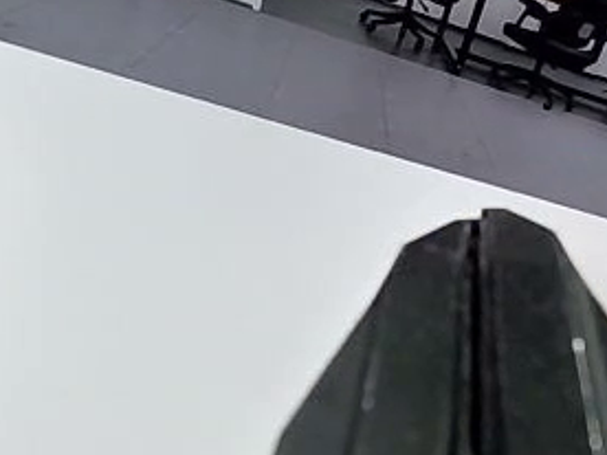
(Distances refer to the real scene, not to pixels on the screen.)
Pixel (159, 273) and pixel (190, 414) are 3.3 inches apart.
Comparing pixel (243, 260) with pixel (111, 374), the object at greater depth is pixel (243, 260).
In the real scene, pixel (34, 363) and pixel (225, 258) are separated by 4.1 inches, point to point.
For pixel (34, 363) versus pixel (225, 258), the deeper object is pixel (225, 258).
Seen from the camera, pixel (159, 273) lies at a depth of 12.1 inches.
